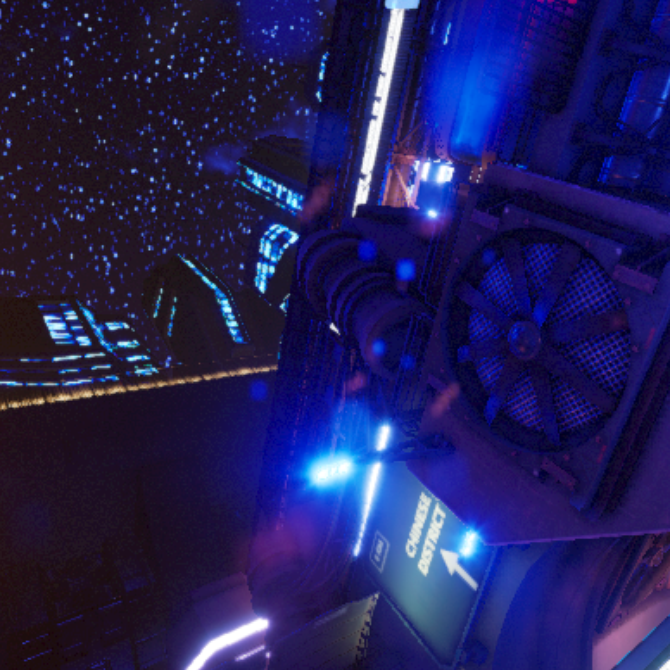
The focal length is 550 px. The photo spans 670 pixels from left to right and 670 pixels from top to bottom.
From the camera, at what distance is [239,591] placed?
177ft

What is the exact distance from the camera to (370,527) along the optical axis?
22369 mm

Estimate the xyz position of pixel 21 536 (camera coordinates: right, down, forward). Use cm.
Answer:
(-3913, 2533, 7568)

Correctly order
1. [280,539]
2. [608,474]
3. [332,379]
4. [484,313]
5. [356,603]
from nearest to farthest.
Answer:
[608,474] → [484,313] → [356,603] → [280,539] → [332,379]

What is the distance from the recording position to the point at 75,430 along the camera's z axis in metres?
77.6

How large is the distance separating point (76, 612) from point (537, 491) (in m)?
78.3

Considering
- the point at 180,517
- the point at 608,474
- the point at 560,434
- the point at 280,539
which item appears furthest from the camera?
the point at 180,517

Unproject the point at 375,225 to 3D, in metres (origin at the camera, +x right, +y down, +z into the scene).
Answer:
(1.93, -4.93, 24.46)

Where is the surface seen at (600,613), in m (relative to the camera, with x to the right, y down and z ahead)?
(10.37, 10.81, 20.92)

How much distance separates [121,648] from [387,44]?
74774 millimetres

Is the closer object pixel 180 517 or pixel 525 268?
pixel 525 268

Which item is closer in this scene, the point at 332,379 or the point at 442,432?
the point at 442,432

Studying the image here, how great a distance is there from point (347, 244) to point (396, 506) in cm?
1007

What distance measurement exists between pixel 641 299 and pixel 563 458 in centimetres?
284

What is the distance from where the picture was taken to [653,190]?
1013cm

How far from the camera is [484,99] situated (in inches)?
1415

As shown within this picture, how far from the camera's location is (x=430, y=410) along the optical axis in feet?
40.8

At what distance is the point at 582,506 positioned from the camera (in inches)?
329

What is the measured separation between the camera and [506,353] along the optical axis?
9.69 metres

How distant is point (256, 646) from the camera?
4935cm

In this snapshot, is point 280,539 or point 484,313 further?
point 280,539

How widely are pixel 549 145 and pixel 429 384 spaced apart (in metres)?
5.11

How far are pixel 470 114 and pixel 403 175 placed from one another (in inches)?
294
